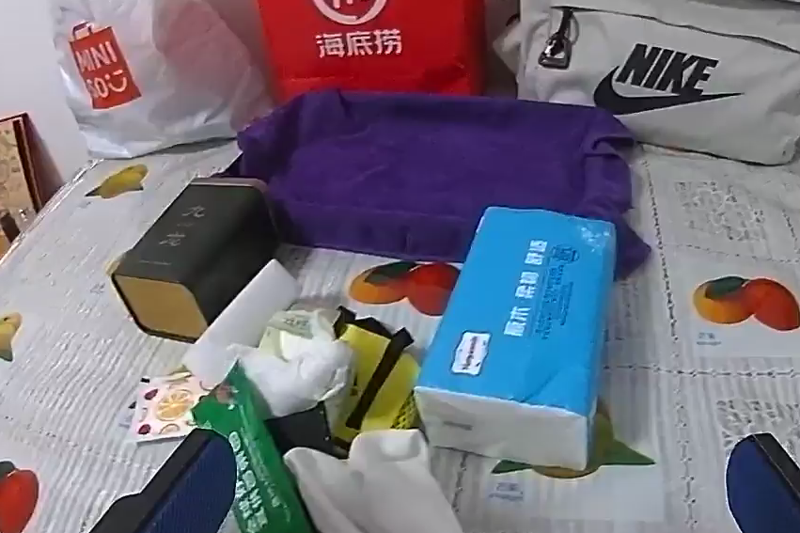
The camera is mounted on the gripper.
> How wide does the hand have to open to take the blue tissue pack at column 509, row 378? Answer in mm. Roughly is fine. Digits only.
87
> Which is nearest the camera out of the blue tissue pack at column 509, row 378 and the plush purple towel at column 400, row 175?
blue tissue pack
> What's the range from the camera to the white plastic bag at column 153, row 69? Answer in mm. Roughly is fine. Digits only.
506
